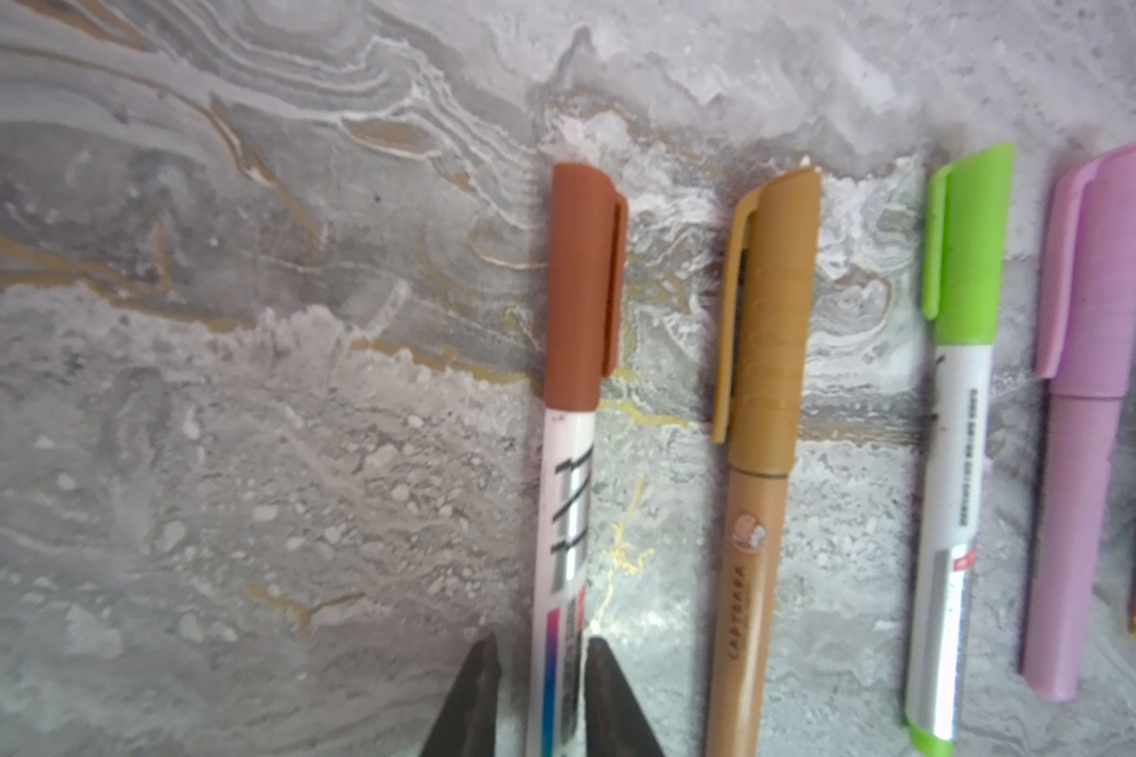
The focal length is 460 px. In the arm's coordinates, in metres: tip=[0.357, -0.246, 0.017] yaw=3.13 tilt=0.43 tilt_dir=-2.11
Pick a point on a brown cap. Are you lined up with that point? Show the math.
Brown cap: pixel (589, 208)
Going straight down, the gripper lands at: (537, 666)
Error right in the picture: about 0.009 m
Error up in the picture: about 0.084 m
Picture right, in the arm's axes = (cos(yaw), sin(yaw)) = (cos(3.13), sin(3.13)) = (-1.000, 0.012)
Picture up, in the arm's axes = (-sin(yaw), cos(yaw)) = (-0.012, -1.000)
Move = error right * picture right + error up * picture up = 0.009 * (-1.000, 0.012) + 0.084 * (-0.012, -1.000) = (-0.010, -0.084) m
New position = tip + move = (0.357, -0.246) + (-0.010, -0.084) = (0.347, -0.330) m
Distance to move = sqrt((-0.010)^2 + (-0.084)^2) = 0.085 m
Lined up (within 0.02 m)? 0.085 >= 0.02, so no
